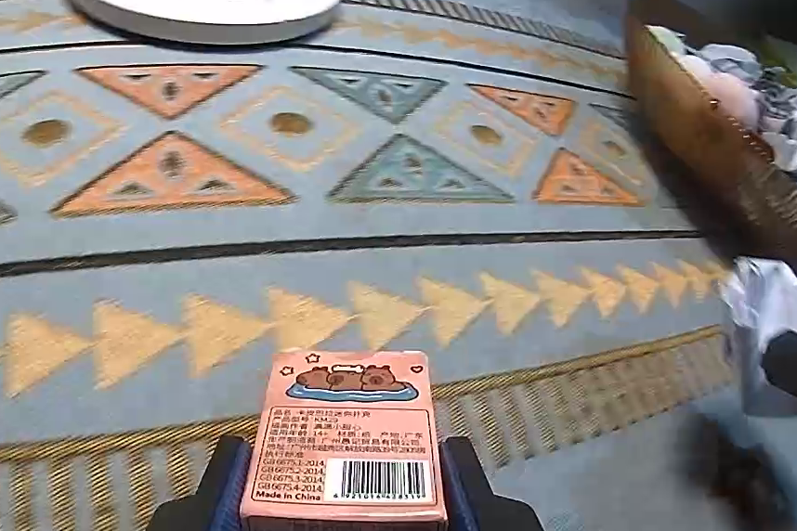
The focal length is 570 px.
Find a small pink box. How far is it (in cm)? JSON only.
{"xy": [344, 487], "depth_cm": 10.2}
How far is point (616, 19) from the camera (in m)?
0.47
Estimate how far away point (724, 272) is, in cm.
27.0
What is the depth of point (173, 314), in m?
0.17
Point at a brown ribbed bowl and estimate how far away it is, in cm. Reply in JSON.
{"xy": [777, 219], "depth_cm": 22.8}
